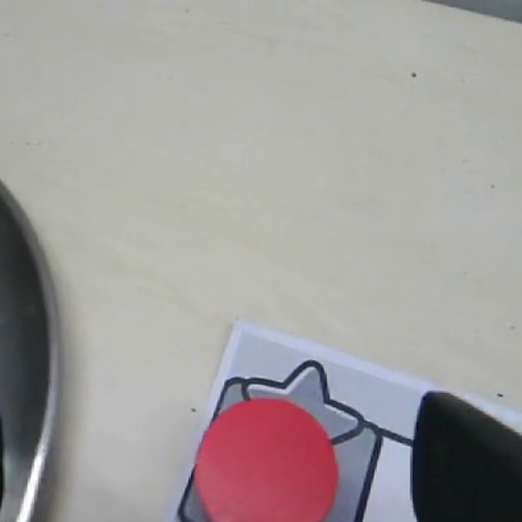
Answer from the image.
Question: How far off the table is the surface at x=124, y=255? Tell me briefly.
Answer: It's 0.0 cm up.

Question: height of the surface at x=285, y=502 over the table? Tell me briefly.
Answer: It's 5.6 cm up.

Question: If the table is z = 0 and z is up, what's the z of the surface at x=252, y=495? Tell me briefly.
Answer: It's 5.6 cm up.

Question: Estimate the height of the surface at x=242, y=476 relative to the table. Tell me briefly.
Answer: It's 5.6 cm up.

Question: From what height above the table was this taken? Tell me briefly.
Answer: The camera is at 21.4 cm.

